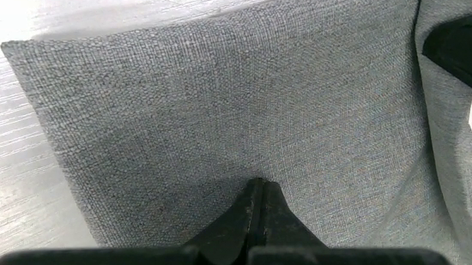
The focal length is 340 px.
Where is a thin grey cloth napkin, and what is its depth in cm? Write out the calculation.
Location: (307, 91)
Opposite edges: (47, 136), (469, 126)
Apparent size = √((469 − 47)² + (136 − 126)²) = 422 px
Physical size ≈ 17.7 cm
Depth = focal length × physical size ÷ apparent size = 340 × 17.7 ÷ 422 = 14.3 cm
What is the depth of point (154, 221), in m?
0.13
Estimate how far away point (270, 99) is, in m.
0.13
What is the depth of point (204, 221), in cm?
13.9
